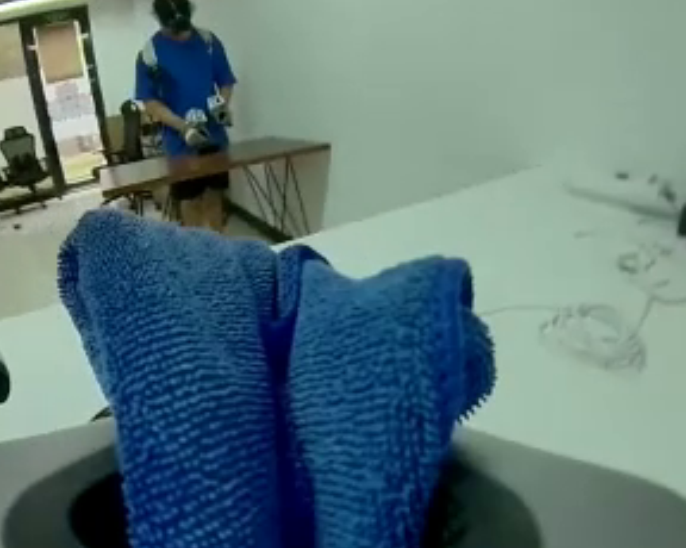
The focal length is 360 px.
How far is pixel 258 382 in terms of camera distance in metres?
0.065

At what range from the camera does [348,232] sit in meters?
0.563

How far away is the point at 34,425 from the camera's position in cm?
22.2

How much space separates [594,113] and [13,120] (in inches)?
201.19

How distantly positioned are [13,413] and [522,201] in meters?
0.790

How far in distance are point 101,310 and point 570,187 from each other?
0.823m

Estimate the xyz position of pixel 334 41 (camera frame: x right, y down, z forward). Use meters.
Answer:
(-0.008, -0.888, 1.219)

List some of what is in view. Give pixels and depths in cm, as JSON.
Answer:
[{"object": "blue cloth", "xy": [260, 439], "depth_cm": 6.1}, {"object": "wooden table", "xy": [213, 160], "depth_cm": 138.4}]

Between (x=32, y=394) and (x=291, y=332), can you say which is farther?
(x=32, y=394)

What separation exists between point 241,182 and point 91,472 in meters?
2.492

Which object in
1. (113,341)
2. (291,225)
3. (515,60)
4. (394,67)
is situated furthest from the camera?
(291,225)

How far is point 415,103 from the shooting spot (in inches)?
42.05

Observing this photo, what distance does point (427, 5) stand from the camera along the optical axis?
883 mm

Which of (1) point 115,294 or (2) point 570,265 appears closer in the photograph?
(1) point 115,294

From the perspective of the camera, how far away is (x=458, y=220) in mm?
582

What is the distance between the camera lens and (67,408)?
0.799 ft

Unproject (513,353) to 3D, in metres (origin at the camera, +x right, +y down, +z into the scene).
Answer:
(0.151, 0.071, 0.312)

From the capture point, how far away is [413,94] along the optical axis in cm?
105.8
